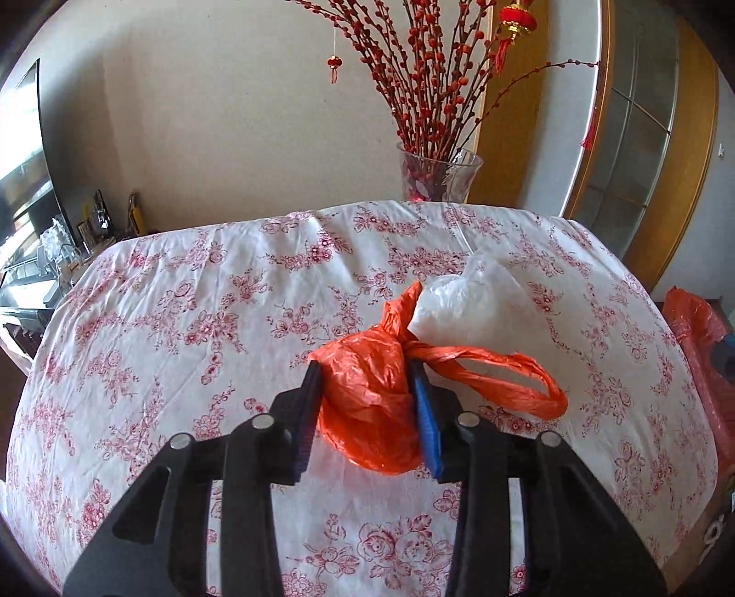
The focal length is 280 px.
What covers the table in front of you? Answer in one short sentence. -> The table is covered with a white cloth with a reddish floral pattern.
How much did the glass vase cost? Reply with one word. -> Unknown
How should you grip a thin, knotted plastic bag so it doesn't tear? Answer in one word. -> Gently
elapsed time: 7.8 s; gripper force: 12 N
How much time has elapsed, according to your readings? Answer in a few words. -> 7.8 seconds
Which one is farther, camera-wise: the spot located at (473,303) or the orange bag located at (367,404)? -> The spot located at (473,303).
